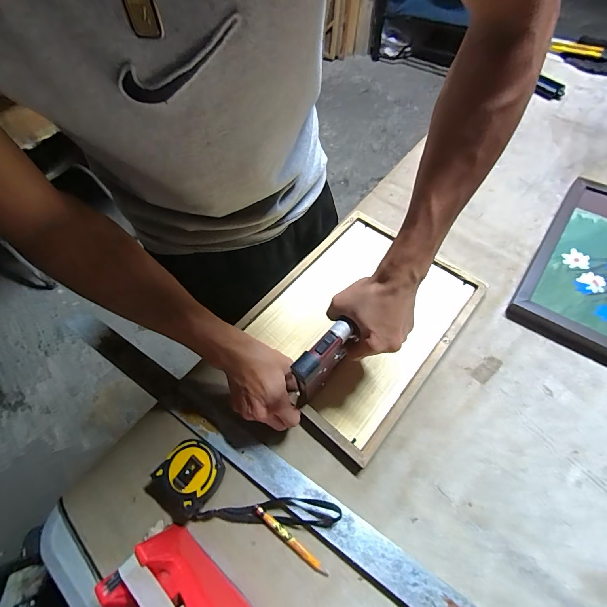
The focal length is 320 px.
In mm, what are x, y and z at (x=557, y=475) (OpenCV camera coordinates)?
(304, 206, 378)

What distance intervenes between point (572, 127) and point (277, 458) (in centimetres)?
90.7

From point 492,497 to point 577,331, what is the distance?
27.0 centimetres

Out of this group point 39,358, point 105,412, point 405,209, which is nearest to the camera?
point 405,209

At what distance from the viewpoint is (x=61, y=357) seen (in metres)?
1.298

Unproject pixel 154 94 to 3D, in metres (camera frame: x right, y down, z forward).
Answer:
(-0.089, -0.125, 0.189)

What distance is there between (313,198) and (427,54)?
8.215 ft

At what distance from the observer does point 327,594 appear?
0.333 m

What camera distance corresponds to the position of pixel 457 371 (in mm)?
454

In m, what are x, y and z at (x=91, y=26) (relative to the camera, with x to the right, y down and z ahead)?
(-0.104, -0.136, 0.155)

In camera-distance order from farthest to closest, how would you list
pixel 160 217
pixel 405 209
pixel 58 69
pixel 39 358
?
pixel 39 358
pixel 405 209
pixel 160 217
pixel 58 69

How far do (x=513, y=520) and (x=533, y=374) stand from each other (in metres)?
0.187

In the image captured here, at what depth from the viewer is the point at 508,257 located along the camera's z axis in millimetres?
541

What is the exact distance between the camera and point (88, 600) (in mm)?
333

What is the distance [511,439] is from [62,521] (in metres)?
0.554

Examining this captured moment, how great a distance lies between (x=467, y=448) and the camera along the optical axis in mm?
399

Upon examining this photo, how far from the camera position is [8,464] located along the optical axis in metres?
1.100

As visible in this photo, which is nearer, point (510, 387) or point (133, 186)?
point (133, 186)

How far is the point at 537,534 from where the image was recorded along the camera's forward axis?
13.81 inches

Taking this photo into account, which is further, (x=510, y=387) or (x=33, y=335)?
(x=33, y=335)

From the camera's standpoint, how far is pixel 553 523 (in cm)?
35.5

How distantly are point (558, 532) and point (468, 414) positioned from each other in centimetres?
14.2
